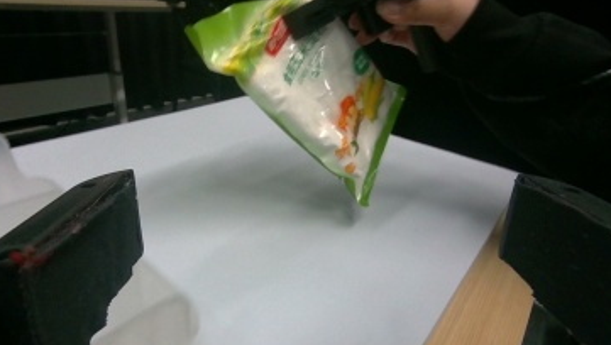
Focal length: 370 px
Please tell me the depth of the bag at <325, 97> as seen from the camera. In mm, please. The camera is 336 mm from the bag at <325, 97>.
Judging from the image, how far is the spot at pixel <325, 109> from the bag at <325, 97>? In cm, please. Around 1.1 cm.
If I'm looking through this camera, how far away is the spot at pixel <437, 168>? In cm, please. It's about 51.9 cm away.
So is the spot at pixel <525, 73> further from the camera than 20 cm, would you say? Yes
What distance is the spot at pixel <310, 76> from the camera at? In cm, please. Around 32.8 cm.
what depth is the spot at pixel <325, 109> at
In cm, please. Depth: 33.6 cm.
